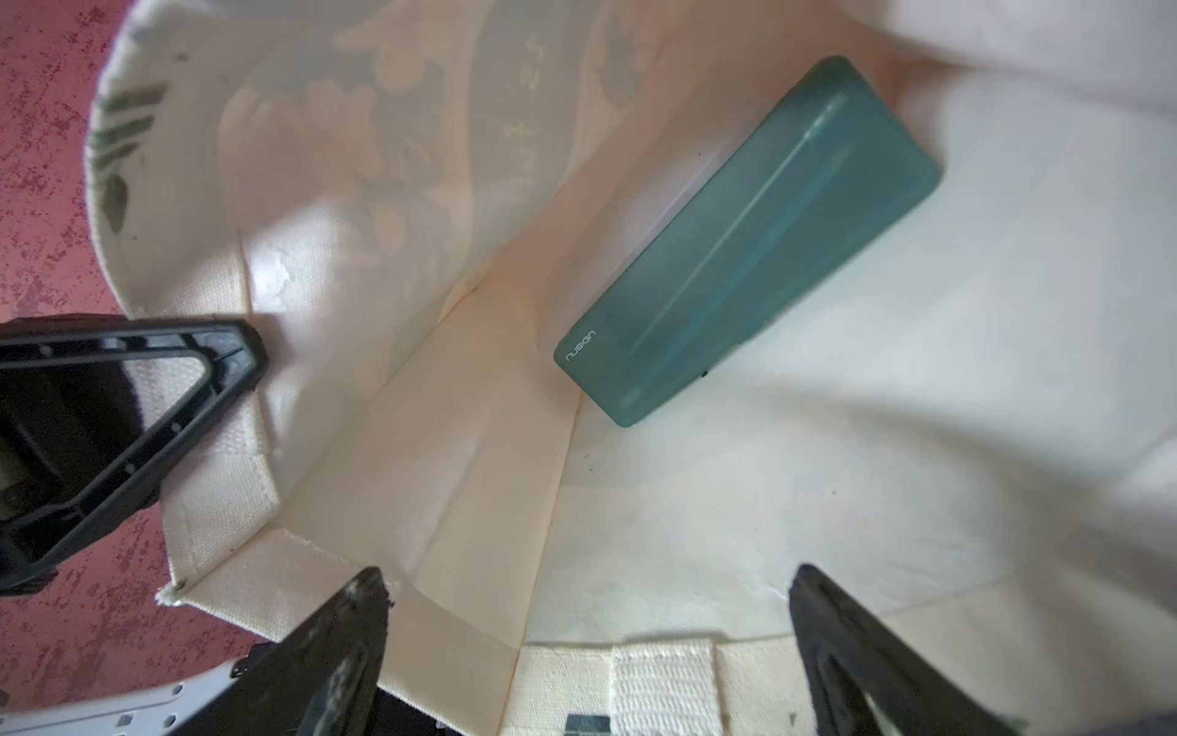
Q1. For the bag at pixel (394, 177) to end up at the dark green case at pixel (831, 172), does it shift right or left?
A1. right

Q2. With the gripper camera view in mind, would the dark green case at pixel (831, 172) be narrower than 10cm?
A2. yep

